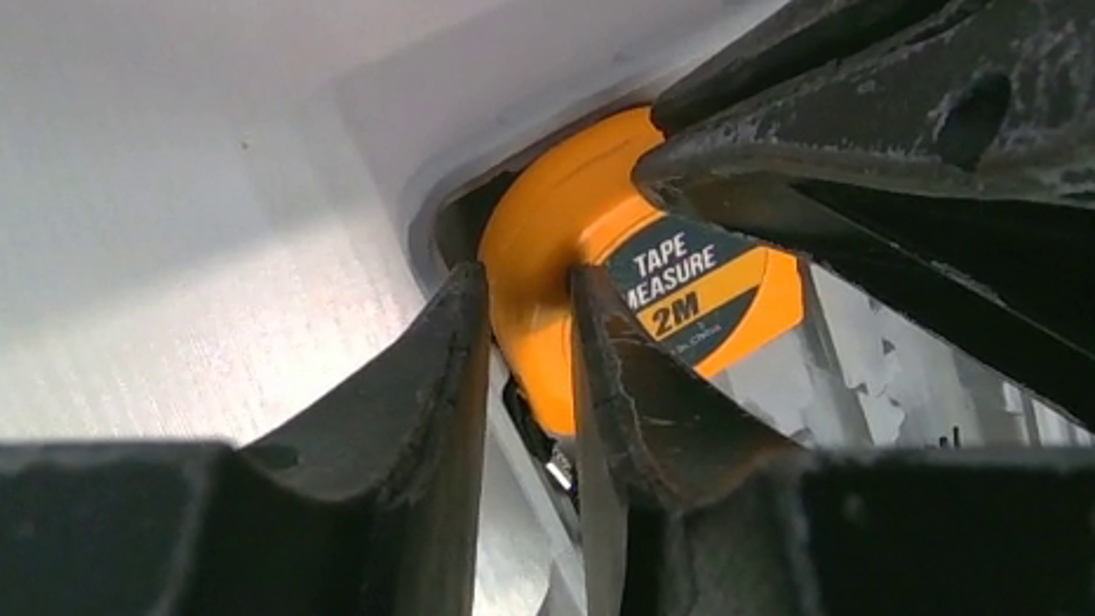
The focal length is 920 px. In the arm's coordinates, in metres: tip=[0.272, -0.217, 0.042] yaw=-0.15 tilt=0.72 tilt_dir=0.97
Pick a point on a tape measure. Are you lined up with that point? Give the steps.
Tape measure: pixel (713, 292)
Spot straight below the gripper: (509, 273)
Gap right in the picture ≈ 0.041 m
Gap up in the picture ≈ -0.009 m
Picture right, in the arm's axes = (cos(yaw), sin(yaw)) = (cos(-0.15), sin(-0.15)) = (0.989, -0.149)
Picture up, in the arm's axes = (-sin(yaw), cos(yaw)) = (0.149, 0.989)
Move = gap right × picture right + gap up × picture up = 0.041 × (0.989, -0.149) + (-0.009) × (0.149, 0.989) = (0.039, -0.015) m
Target = tip + move = (0.272, -0.217) + (0.039, -0.015) = (0.311, -0.232) m
Length of the move = √(0.039² + (-0.015)²) = 0.042 m
Lined up (within 0.02 m)? 0.042 ≥ 0.02, so no
